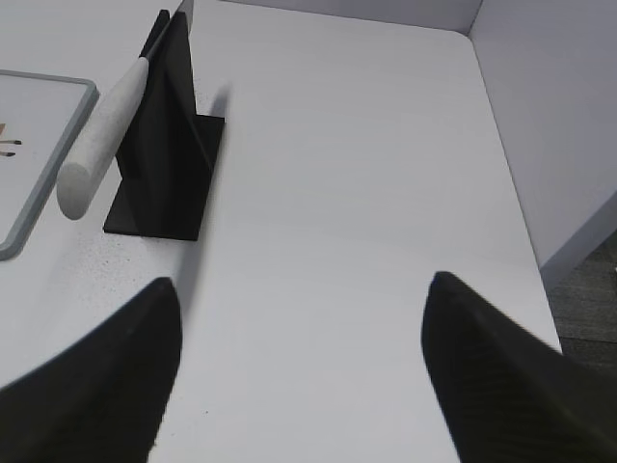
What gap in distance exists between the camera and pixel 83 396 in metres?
0.071

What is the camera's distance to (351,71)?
0.576m

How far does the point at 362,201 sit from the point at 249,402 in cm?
21.0

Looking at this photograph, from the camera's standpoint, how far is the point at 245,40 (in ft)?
1.940

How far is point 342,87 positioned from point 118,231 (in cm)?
30.2

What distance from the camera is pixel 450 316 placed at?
0.103 meters

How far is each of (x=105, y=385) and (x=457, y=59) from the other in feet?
2.053

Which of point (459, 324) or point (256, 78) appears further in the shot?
point (256, 78)

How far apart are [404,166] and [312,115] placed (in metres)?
0.116

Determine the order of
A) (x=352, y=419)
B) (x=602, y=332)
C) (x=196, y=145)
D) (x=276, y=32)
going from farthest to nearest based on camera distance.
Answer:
(x=602, y=332)
(x=276, y=32)
(x=196, y=145)
(x=352, y=419)

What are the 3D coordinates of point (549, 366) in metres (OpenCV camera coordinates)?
(0.039, 0.025, 0.078)

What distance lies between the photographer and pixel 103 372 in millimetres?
78

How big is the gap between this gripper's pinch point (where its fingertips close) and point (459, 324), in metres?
0.039

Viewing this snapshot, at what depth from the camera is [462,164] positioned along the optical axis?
497 millimetres

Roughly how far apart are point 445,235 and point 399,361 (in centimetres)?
13.3

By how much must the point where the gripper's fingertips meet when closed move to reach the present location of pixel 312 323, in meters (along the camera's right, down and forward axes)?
(0.003, 0.060, 0.249)

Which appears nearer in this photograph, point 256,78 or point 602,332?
point 256,78

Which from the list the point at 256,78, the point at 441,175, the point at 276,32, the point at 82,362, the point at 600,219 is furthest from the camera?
the point at 276,32

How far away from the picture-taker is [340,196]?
45.3 cm

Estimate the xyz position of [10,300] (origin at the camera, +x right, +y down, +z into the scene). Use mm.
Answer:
(-224, 65, 356)

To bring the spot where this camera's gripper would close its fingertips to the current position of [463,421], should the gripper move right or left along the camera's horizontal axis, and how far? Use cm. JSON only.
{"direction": "right", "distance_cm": 3.3}

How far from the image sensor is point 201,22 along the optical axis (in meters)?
0.604

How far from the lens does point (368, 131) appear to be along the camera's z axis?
513 millimetres

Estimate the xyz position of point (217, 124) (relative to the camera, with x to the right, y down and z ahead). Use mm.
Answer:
(-97, -92, 491)

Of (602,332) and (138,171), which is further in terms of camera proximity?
(602,332)

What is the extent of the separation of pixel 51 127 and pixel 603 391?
498 millimetres

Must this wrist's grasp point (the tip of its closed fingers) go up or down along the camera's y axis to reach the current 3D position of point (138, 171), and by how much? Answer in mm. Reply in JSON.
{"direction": "up", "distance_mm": 56}
